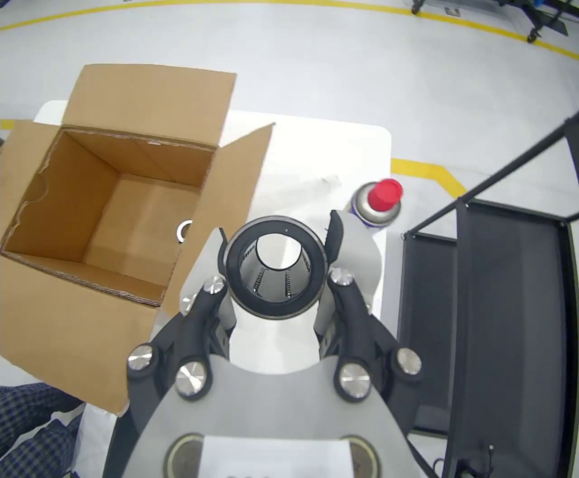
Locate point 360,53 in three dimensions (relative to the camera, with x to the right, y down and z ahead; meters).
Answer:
(0.546, -1.233, 1.455)

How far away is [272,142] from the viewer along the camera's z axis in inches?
19.90

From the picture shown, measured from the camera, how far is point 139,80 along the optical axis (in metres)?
0.336

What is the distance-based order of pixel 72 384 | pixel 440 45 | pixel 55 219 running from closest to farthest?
pixel 72 384 → pixel 55 219 → pixel 440 45

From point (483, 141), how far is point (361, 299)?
1694 millimetres

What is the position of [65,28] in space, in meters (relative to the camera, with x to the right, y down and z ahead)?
(-2.117, -1.943, 1.790)

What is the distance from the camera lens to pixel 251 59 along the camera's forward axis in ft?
4.849

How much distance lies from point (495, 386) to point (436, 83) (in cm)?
167.9

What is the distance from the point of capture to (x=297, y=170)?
18.88 inches

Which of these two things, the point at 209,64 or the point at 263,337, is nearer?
the point at 263,337

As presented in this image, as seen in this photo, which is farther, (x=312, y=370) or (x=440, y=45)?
(x=440, y=45)

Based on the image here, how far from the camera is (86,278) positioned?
295 millimetres

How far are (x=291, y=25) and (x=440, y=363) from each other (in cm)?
232.5

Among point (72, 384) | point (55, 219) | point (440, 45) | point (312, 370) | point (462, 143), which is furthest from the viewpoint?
point (440, 45)

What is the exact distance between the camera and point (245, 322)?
403mm

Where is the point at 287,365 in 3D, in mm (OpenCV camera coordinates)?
(8, 247, 379)

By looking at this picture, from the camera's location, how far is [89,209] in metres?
0.438

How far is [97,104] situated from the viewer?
0.341m

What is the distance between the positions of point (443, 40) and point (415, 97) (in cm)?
74.3

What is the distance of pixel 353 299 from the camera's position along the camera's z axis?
3.19 inches

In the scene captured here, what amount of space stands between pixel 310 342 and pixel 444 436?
2.971 ft

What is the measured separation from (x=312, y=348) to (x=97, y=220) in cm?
52.4

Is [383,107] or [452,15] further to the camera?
[452,15]
